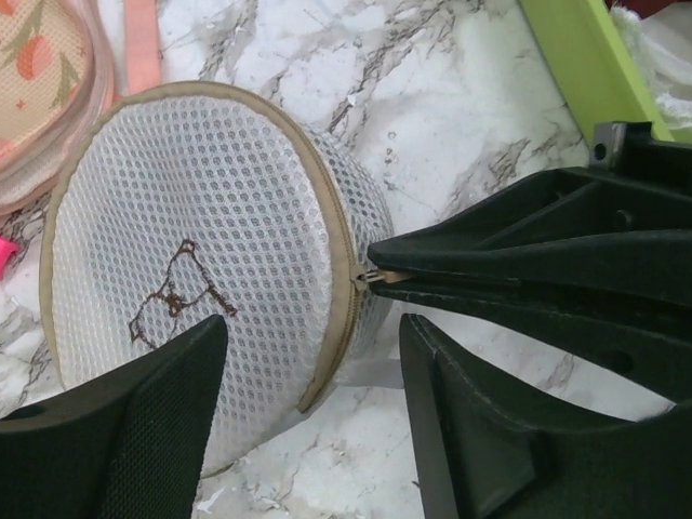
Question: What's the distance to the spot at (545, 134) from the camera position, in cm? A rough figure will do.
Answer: 34

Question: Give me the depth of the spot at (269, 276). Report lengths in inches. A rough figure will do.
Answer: 7

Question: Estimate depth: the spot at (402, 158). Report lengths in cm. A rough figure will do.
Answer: 32

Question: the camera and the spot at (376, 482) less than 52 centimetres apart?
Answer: Yes

